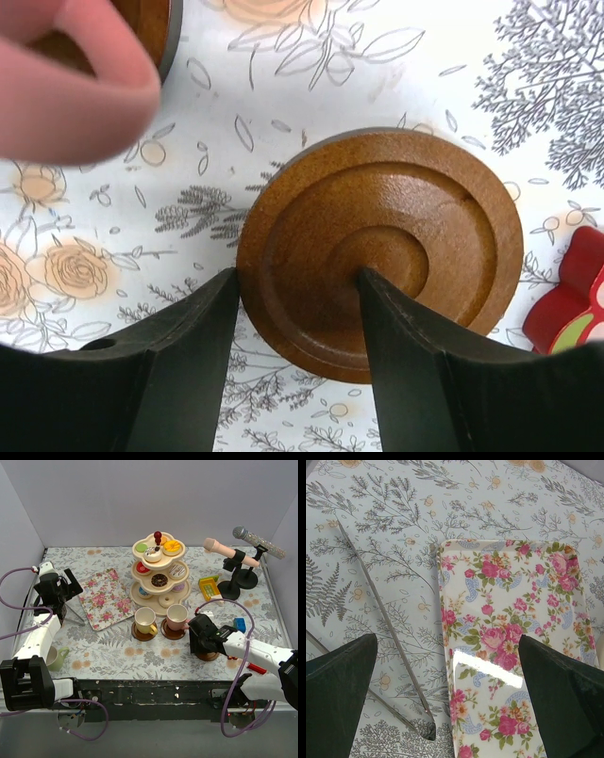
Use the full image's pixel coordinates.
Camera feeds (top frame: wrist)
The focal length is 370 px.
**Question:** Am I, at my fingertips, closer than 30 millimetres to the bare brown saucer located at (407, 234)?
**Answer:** Nope.

